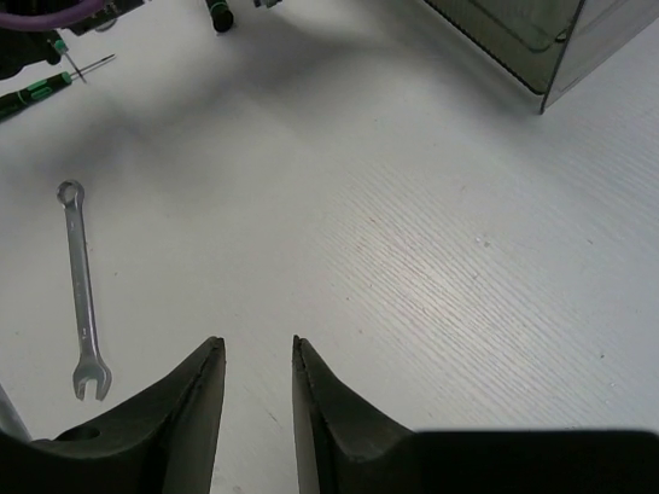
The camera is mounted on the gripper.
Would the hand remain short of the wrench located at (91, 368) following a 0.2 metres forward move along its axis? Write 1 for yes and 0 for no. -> 0
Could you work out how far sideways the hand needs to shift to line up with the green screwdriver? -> 0.253 metres to the left
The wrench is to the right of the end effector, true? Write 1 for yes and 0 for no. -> 0
